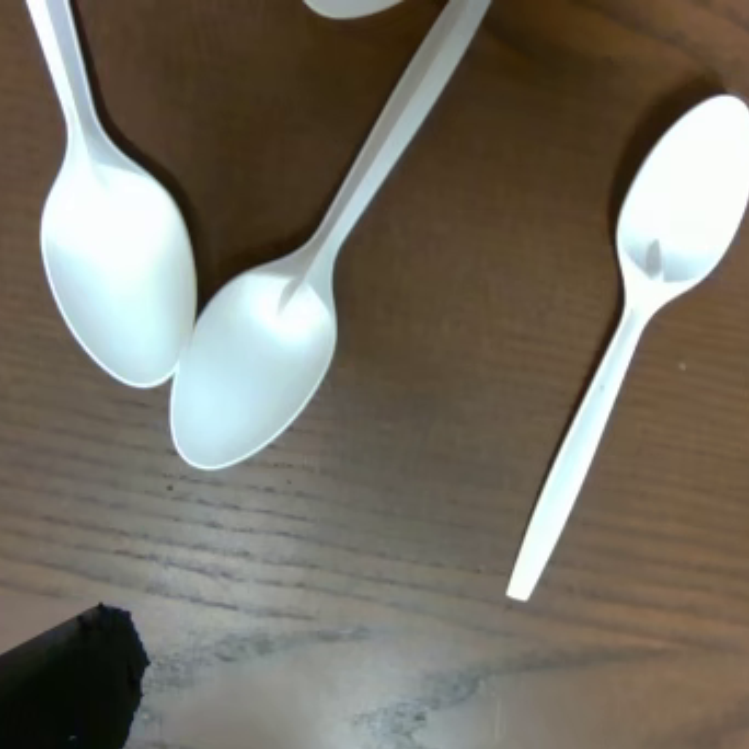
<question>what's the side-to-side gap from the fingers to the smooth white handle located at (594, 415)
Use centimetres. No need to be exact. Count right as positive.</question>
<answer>4</answer>
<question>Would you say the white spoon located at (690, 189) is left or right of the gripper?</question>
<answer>right</answer>
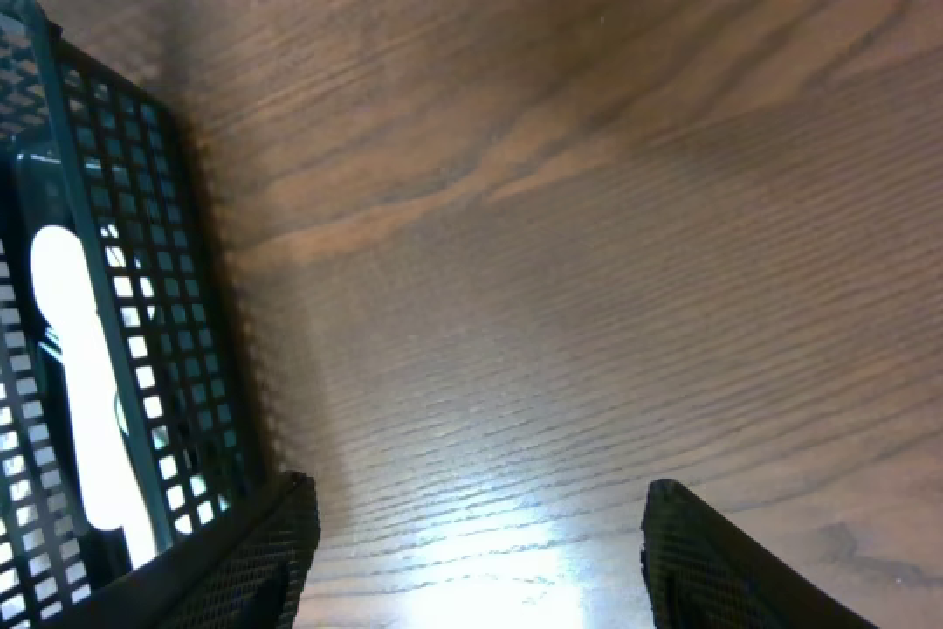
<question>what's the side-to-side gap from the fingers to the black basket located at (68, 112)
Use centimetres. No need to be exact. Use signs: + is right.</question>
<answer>-15</answer>
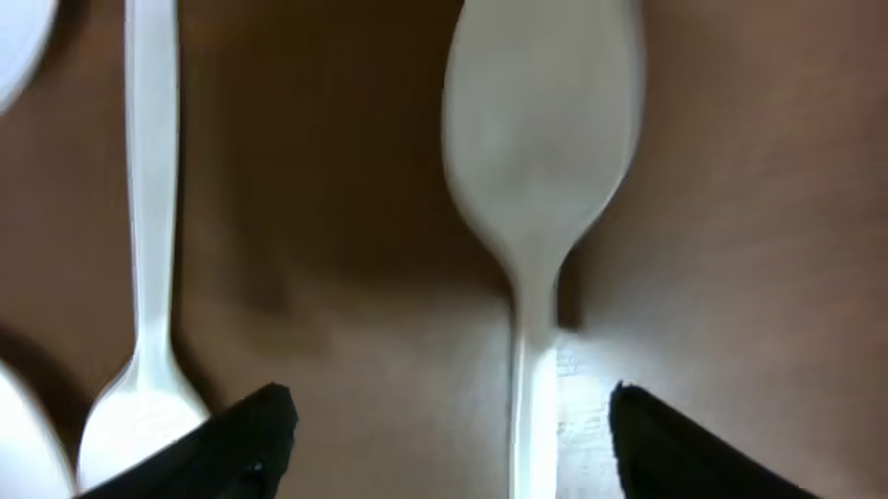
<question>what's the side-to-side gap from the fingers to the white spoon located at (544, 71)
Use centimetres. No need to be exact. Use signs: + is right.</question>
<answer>2</answer>
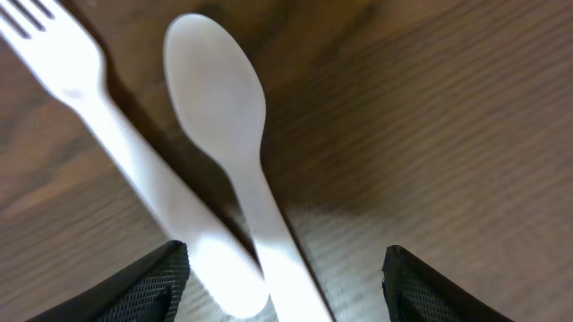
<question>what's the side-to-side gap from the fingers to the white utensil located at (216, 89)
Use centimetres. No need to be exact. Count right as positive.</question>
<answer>-3</answer>
